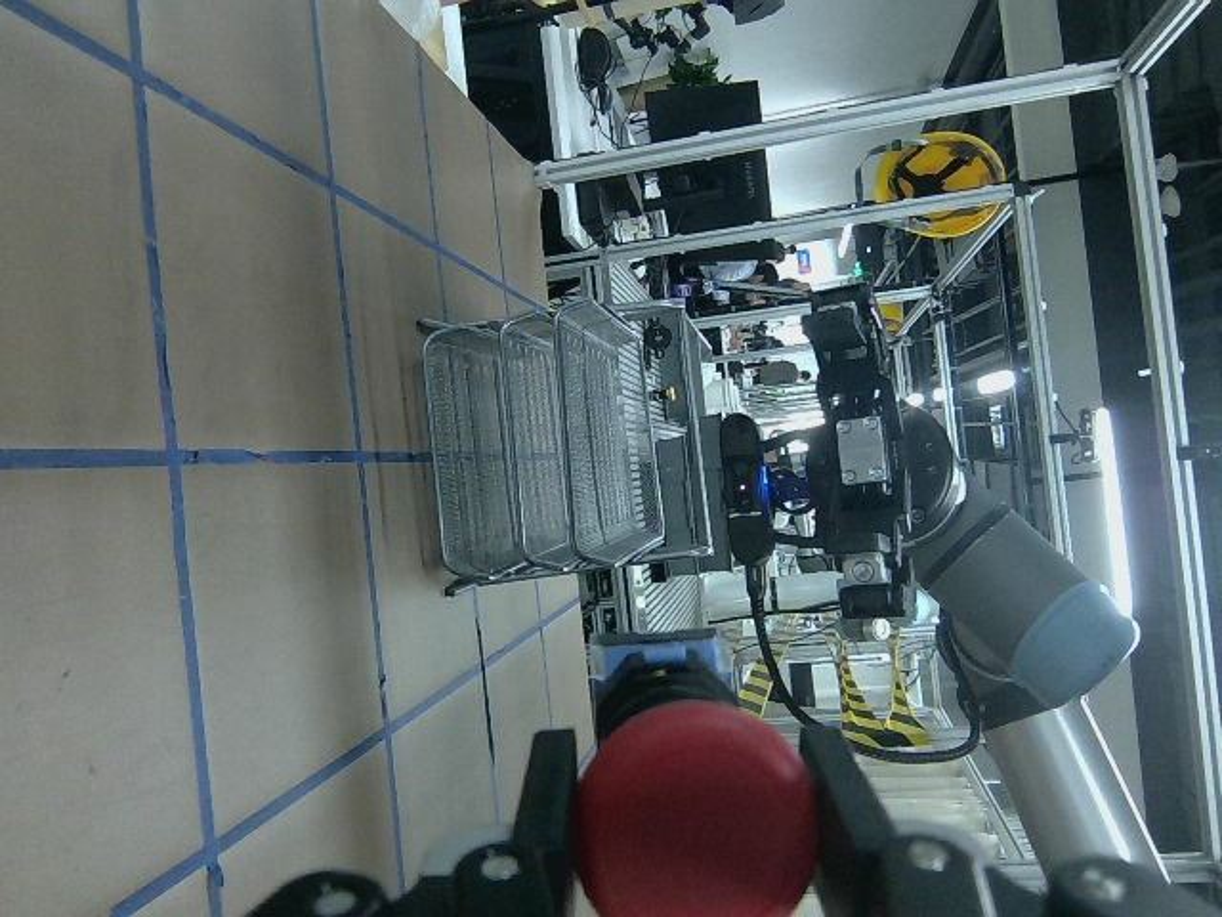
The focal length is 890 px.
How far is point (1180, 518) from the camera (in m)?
1.269
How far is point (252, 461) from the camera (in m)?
0.622
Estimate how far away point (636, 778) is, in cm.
12.1
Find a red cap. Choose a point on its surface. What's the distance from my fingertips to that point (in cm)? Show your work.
Where the fingertips would meet: pixel (685, 779), depth ~ 16.0 cm
Red cap: pixel (694, 816), depth ~ 11.8 cm
Forward = object depth - fingertip depth = 11.8 - 16.0 = -4.2 cm
Right of the fingertips ~ -0.2 cm
Down from the fingertips ~ -1.0 cm
Total distance = sqrt(forward**2 + right**2 + down**2) = sqrt((-4.2)**2 + (-0.2)**2 + (-1.0)**2) = 4.3 cm
